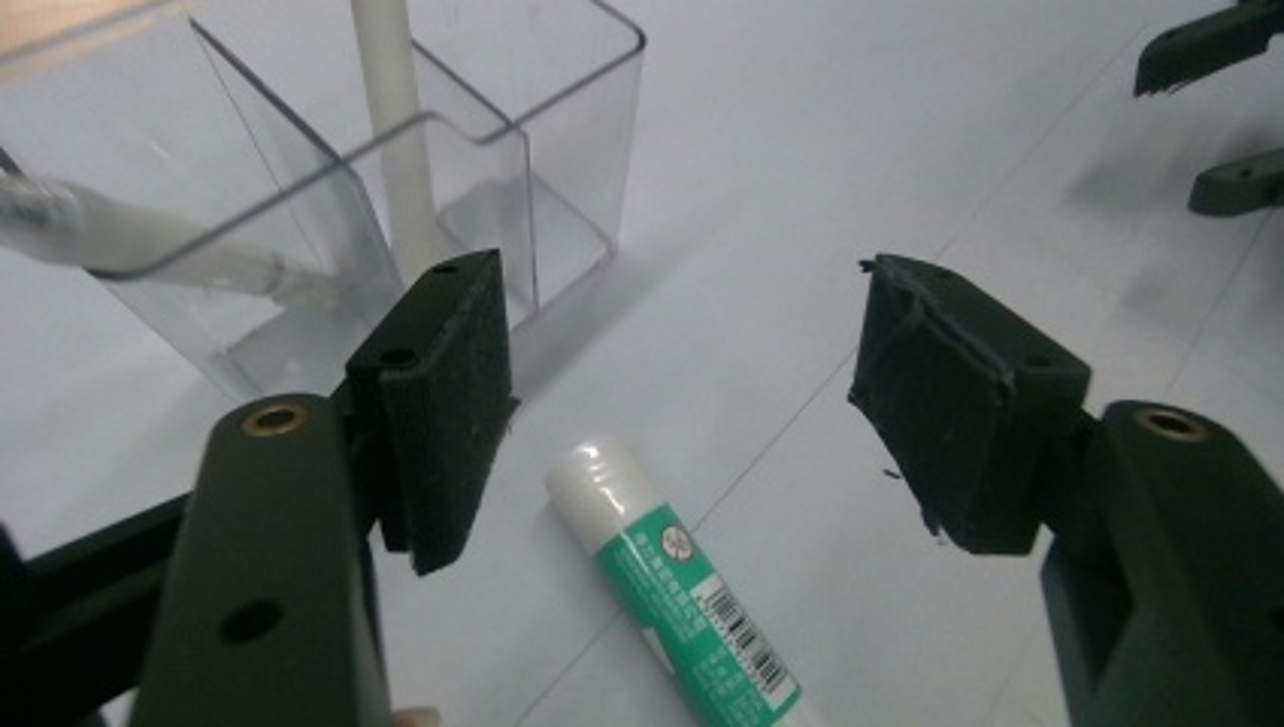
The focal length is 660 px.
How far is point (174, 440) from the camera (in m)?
0.191
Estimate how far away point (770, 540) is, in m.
0.195
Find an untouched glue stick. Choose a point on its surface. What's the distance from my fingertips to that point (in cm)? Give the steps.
Where the fingertips would meet: pixel (670, 335), depth ~ 10.8 cm
Untouched glue stick: pixel (701, 634), depth ~ 15.8 cm
Ahead = object depth - fingertip depth = 15.8 - 10.8 = 5.0 cm
Right of the fingertips ~ 1.0 cm
Down from the fingertips ~ 7.0 cm
Distance = sqrt(ahead**2 + right**2 + down**2) = sqrt(5.0**2 + 1.0**2 + 7.0**2) = 8.7 cm
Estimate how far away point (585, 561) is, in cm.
18.7
